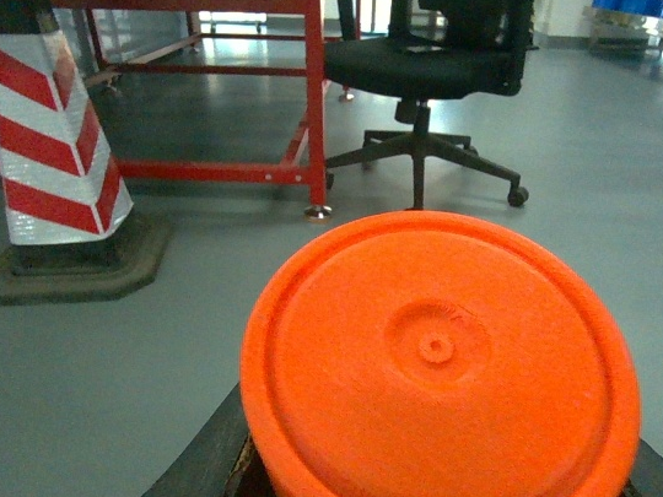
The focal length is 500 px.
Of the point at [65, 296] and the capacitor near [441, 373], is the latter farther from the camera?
no
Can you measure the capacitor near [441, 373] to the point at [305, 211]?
Close to 4.5 feet.
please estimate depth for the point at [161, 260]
Somewhere near 4.0 feet.
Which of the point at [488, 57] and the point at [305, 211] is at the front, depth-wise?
Going with the point at [488, 57].
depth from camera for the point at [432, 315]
0.2 feet or so.
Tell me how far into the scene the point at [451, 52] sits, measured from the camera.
That's 4.6 feet.
